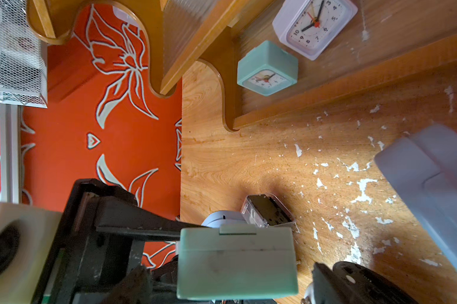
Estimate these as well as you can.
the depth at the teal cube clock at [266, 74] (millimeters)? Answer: 250 mm.
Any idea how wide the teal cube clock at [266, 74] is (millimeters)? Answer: 74 mm.
